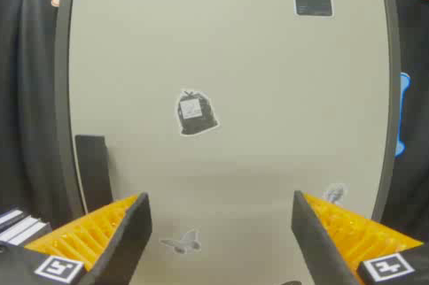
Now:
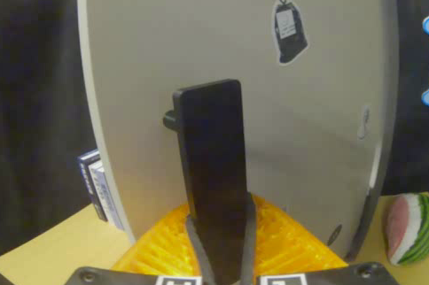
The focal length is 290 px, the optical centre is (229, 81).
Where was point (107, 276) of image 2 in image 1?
on the gripper
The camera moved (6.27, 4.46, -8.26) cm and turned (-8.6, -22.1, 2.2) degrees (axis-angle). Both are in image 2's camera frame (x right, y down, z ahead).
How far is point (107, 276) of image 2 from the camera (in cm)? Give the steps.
Same point in image 1: it moves with the camera, so can't triangulate
Estimated depth ≈ 6.2 cm
